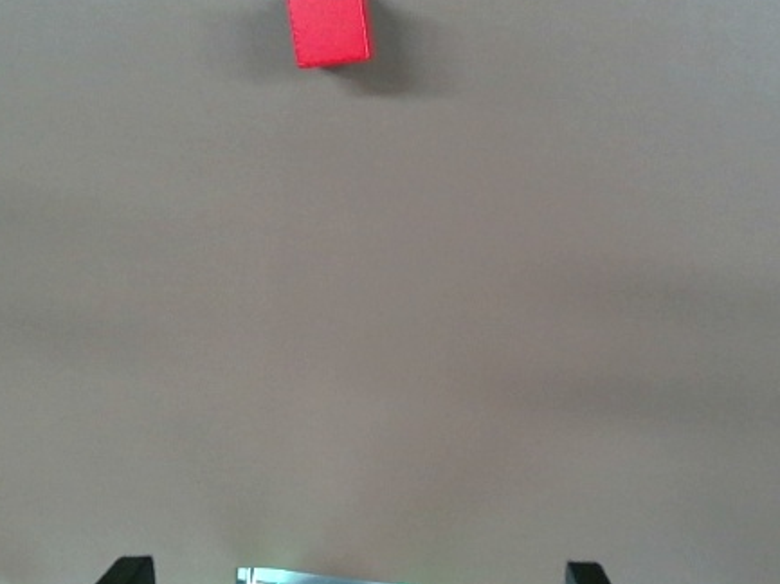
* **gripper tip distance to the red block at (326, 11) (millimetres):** 424
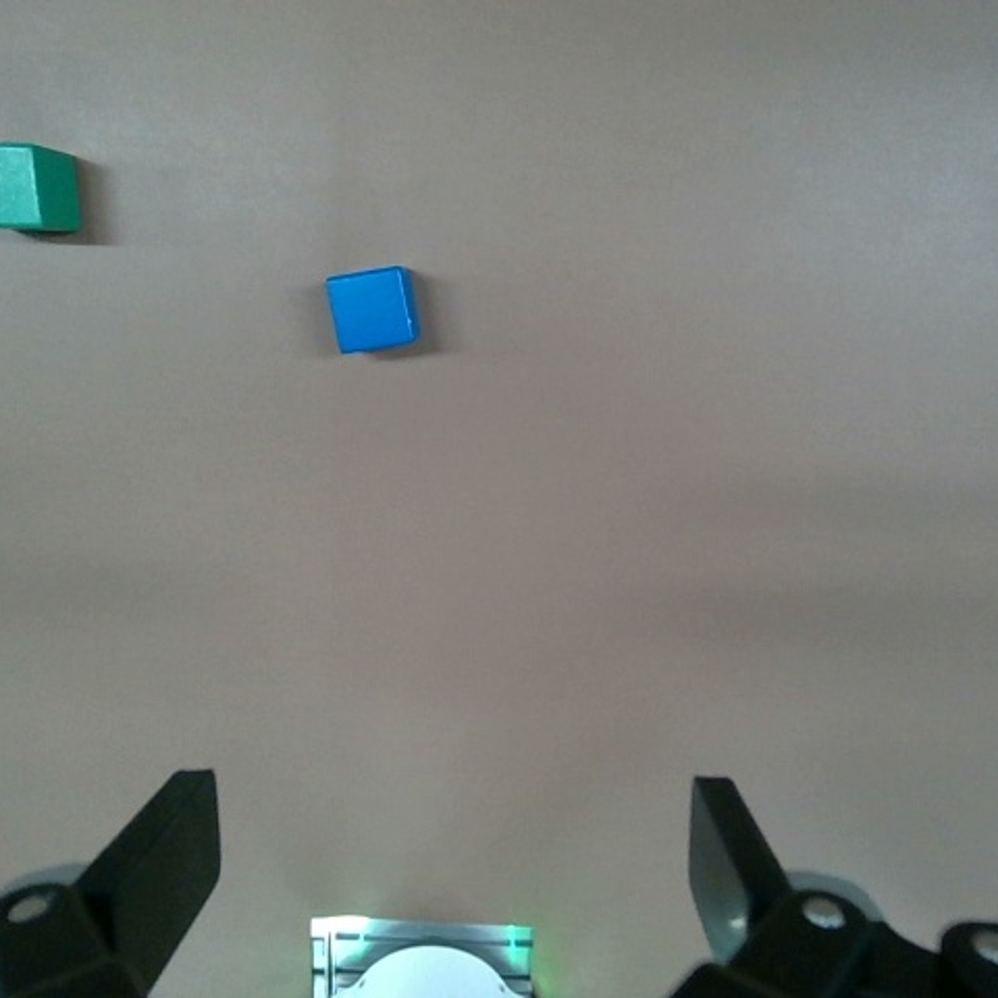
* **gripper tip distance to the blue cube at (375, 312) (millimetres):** 409
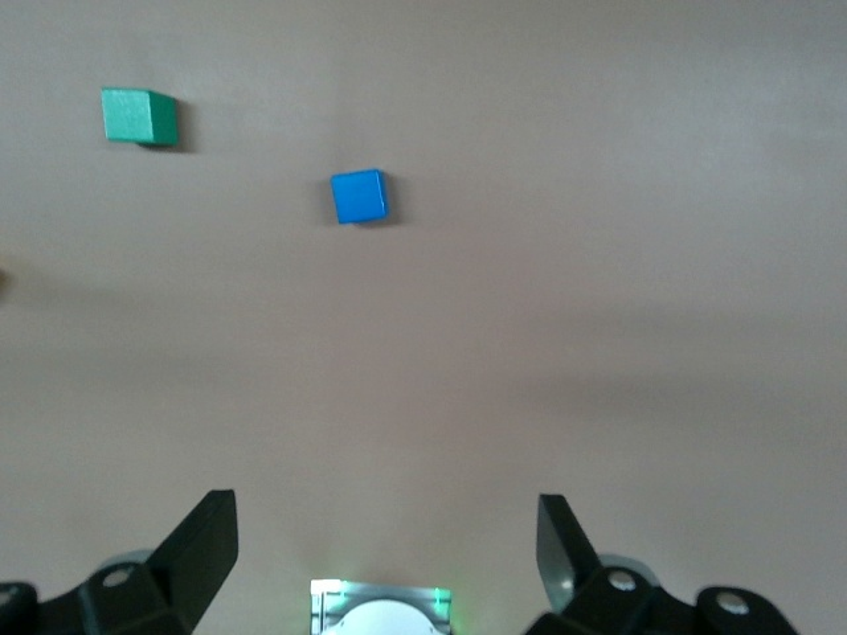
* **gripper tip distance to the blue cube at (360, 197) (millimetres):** 407
